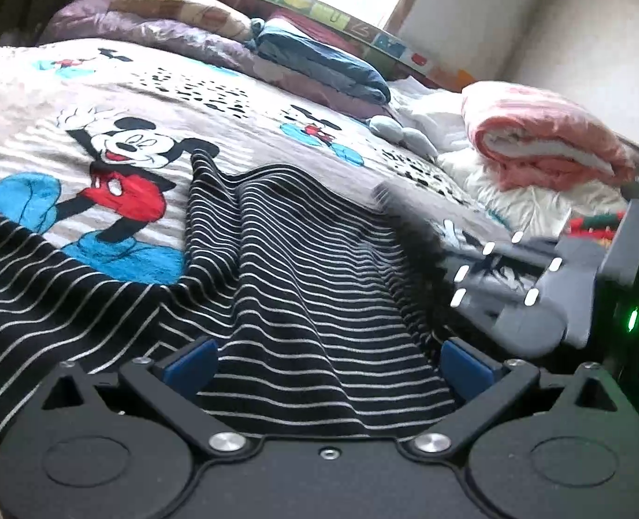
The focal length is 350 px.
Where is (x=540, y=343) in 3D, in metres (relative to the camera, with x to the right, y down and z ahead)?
(0.127, 0.048, 0.166)

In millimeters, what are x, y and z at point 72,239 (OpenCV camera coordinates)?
(-179, -14, 204)

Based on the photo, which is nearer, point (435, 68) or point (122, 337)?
point (122, 337)

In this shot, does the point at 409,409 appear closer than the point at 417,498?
No

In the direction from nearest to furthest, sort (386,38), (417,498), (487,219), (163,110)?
(417,498) < (163,110) < (487,219) < (386,38)

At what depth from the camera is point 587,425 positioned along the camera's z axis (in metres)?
0.052

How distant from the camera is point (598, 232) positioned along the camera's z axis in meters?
0.593

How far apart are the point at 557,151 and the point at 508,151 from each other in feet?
0.541

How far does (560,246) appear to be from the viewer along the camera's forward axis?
22.1 centimetres

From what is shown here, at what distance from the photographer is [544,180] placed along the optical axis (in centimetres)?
83.2

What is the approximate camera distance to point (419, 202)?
24.96 inches

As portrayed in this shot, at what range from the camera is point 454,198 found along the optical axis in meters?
0.820

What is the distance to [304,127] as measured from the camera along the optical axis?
0.729m

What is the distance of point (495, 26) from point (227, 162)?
197.1cm

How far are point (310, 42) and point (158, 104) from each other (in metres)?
0.865

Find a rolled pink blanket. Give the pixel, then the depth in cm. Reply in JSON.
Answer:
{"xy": [543, 133], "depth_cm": 82.1}

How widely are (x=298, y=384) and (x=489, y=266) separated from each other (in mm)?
171

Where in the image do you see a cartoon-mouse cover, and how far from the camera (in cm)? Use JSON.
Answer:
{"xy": [110, 147], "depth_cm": 32.7}

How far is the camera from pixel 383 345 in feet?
0.840
